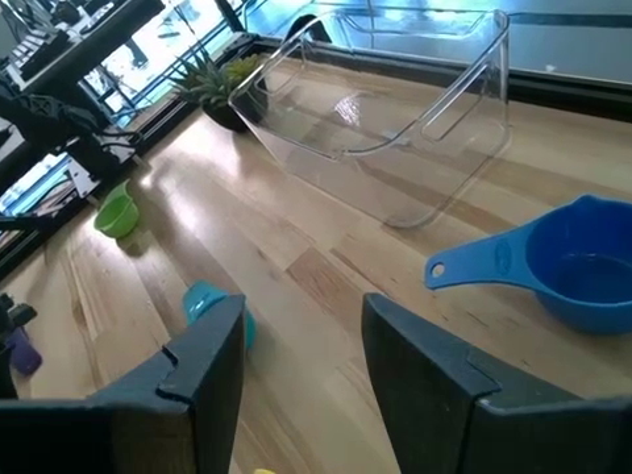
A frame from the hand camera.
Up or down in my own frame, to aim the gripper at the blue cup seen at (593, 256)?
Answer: down
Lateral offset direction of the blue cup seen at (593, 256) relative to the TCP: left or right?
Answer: right
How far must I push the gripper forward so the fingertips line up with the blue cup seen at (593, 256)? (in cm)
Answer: 16 centimeters
